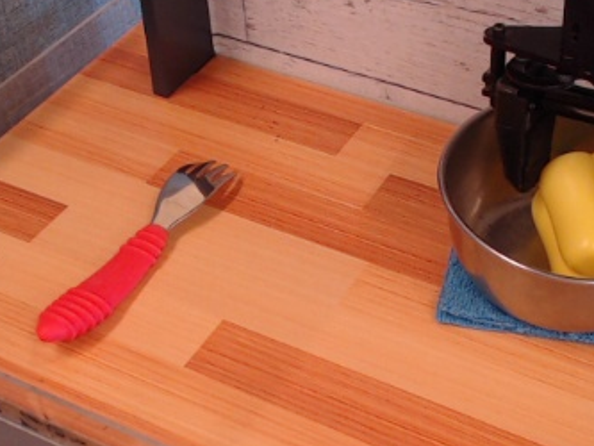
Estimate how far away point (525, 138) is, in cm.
44.7
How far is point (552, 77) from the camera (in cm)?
44.4
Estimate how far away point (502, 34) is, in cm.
43.6
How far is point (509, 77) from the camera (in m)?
0.438
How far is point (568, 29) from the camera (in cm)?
40.8
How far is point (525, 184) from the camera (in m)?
0.465
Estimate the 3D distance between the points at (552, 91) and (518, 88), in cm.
1.4
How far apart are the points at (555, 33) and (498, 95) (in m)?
0.033
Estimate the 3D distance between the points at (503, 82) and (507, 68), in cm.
0.8
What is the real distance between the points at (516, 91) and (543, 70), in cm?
2.2
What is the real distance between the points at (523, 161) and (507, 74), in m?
0.038
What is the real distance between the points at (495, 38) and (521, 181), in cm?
6.3
